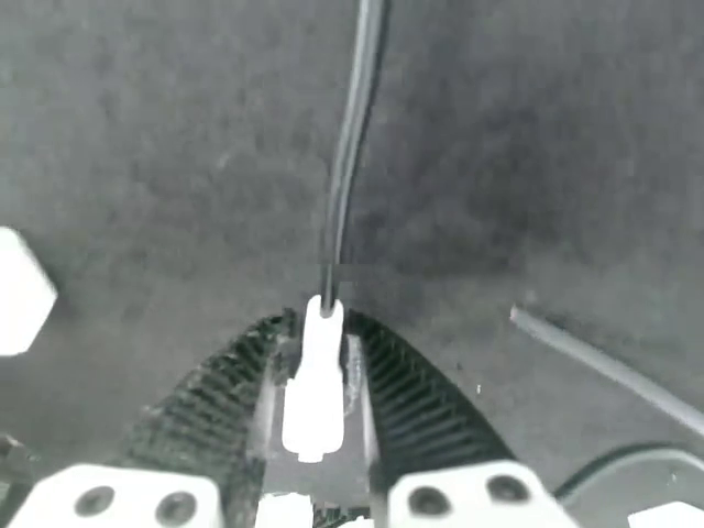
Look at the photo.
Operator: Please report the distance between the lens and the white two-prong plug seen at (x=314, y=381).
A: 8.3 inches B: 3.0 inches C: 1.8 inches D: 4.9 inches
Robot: D: 4.9 inches
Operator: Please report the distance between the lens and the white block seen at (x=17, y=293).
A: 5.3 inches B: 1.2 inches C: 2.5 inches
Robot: A: 5.3 inches
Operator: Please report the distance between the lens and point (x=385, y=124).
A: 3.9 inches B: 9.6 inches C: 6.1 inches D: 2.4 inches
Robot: A: 3.9 inches
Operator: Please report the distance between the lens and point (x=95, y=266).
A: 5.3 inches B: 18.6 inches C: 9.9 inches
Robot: A: 5.3 inches
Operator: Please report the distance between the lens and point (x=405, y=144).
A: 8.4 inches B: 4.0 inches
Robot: B: 4.0 inches
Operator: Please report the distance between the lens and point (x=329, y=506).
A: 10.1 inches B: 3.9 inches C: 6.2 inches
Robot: A: 10.1 inches
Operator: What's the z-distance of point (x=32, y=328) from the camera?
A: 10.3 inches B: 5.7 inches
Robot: B: 5.7 inches
